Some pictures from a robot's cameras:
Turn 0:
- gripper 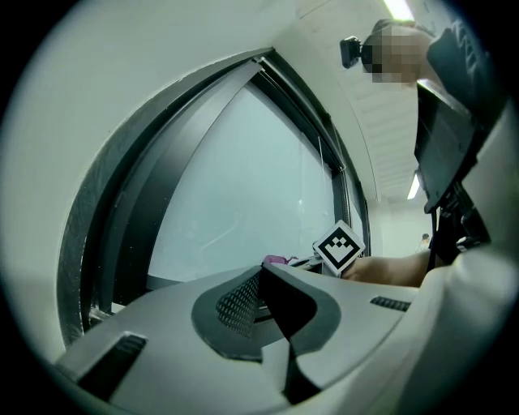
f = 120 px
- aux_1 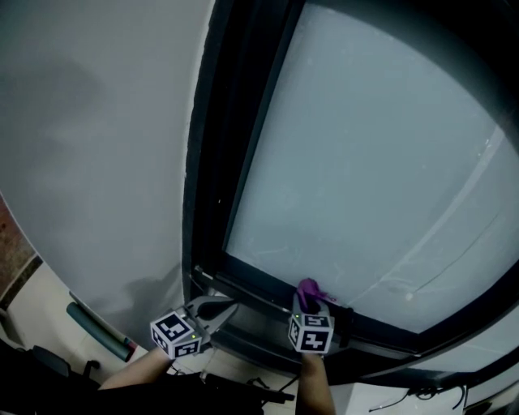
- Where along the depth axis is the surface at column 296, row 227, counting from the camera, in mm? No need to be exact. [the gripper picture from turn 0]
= 407
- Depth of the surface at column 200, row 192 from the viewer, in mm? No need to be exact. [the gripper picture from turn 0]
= 218
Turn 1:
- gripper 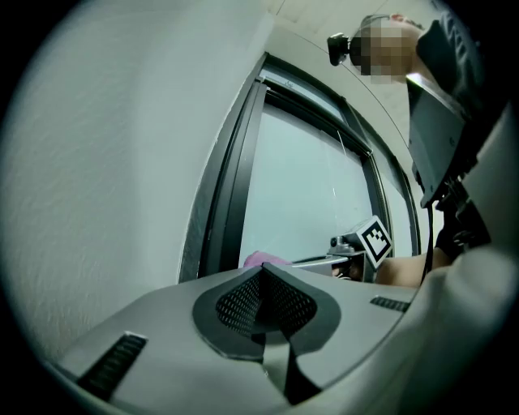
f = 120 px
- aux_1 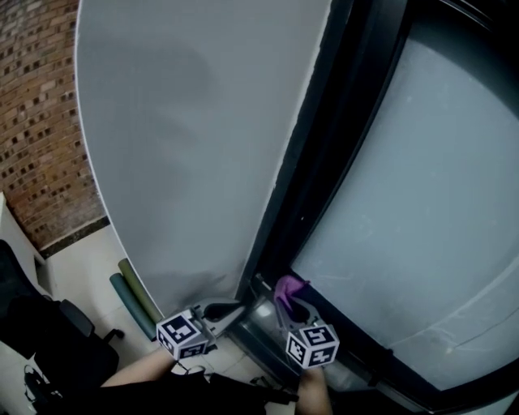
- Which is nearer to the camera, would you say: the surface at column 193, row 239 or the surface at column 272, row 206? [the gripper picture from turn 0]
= surface at column 193, row 239
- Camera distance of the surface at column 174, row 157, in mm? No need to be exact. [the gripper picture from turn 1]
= 200
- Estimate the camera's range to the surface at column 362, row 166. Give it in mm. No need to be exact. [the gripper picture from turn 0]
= 1639
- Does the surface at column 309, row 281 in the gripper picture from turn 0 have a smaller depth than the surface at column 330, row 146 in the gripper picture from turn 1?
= Yes.
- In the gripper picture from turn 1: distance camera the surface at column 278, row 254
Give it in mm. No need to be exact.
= 326
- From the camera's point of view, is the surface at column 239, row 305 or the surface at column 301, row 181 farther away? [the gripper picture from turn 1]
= surface at column 301, row 181
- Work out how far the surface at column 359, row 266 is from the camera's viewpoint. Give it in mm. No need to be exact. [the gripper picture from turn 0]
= 166
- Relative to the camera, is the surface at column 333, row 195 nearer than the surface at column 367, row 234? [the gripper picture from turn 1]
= No.
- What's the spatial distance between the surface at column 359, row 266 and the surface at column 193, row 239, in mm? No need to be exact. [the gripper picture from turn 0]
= 295
